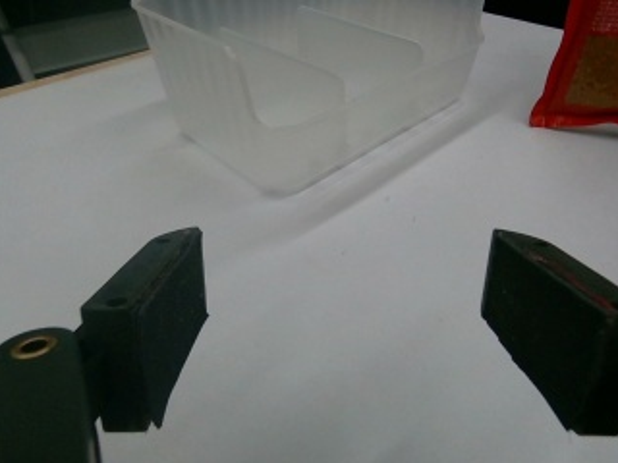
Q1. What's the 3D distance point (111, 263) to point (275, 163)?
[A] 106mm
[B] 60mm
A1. [A]

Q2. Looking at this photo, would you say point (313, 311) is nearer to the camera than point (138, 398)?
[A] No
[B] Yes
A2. [A]

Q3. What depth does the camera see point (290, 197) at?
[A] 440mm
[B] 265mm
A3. [B]

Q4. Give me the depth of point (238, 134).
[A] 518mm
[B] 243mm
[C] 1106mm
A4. [B]

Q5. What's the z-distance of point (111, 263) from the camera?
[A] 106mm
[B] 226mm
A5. [B]

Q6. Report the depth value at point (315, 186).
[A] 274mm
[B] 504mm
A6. [A]

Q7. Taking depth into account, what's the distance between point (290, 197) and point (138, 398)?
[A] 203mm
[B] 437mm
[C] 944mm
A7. [A]

